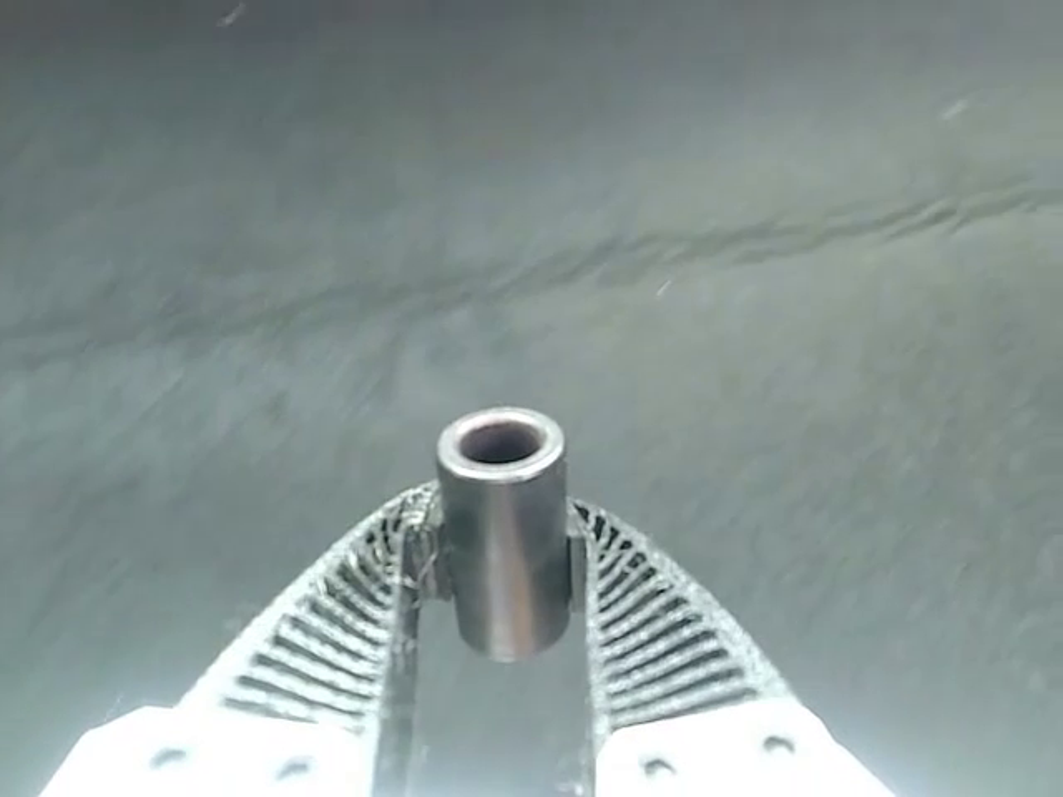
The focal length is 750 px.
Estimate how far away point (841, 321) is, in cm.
28.8
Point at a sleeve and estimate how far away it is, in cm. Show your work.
Pixel: (502, 567)
Edges: (443, 536), (566, 532)
Span in the image = √((566 - 443)² + (536 - 532)²) = 123 px
Actual span ≈ 1.9 cm
Depth = focal length × actual span / span in the image = 750 × 1.9 / 123 = 11.6 cm
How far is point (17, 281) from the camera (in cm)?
22.7
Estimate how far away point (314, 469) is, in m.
0.220
